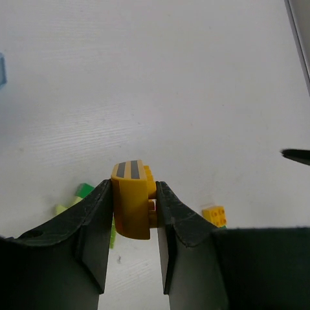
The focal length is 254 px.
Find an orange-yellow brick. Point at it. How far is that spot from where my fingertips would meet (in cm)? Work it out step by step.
Where the fingertips would meet: pixel (133, 186), depth ≈ 14.9 cm
Orange-yellow brick: pixel (131, 208), depth ≈ 13.3 cm
Ahead = object depth - fingertip depth = 13.3 - 14.9 = -1.6 cm
Right of the fingertips ≈ -0.1 cm
Down from the fingertips ≈ 1.0 cm
Total distance = √(ahead² + right² + down²) = √((-1.6)² + (-0.1)² + 1.0²) = 1.9 cm
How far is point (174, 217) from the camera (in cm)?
9.0
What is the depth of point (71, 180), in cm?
34.6
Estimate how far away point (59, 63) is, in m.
0.356
